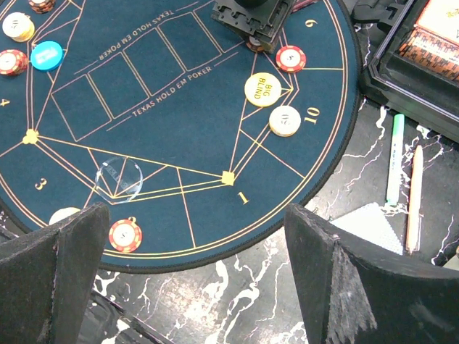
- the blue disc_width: 5 cm
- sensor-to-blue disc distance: 47 cm
